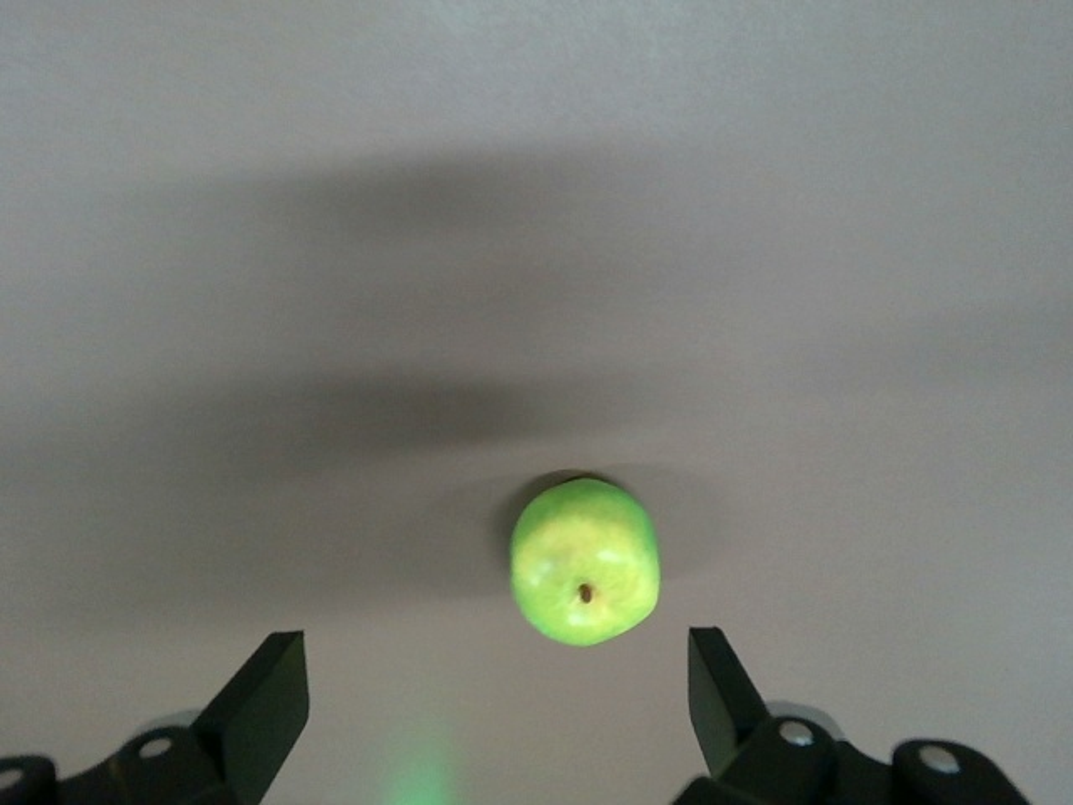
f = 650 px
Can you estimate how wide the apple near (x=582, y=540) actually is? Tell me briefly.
The breadth of the apple near (x=582, y=540) is about 0.074 m.
